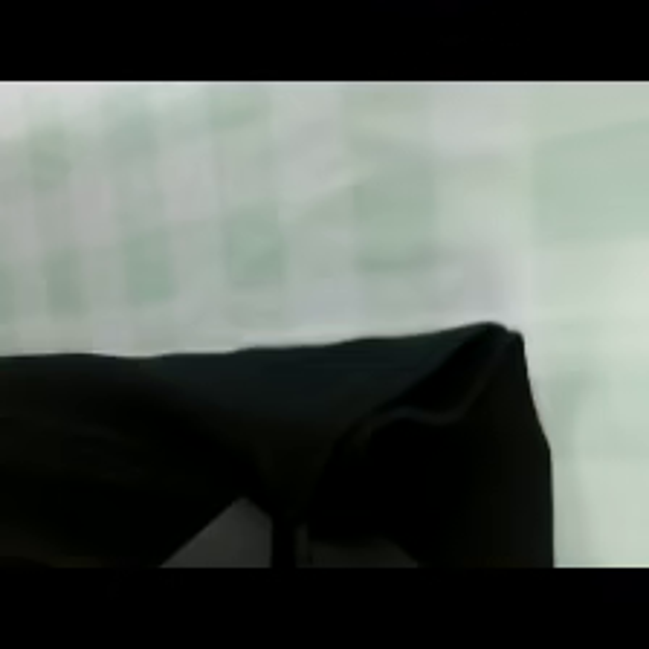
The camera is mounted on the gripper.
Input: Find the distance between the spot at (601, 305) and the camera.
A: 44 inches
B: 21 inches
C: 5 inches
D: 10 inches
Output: D
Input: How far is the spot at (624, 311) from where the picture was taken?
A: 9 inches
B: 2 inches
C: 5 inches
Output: A
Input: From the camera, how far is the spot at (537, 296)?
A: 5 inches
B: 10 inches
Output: B
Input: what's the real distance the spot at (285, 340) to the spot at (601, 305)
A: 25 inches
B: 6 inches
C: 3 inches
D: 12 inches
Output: B
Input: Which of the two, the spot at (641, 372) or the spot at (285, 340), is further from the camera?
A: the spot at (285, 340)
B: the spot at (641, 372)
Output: A
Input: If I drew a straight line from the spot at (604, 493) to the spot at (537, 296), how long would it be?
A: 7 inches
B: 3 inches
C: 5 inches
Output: B
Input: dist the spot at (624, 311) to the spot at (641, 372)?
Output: 1 inch
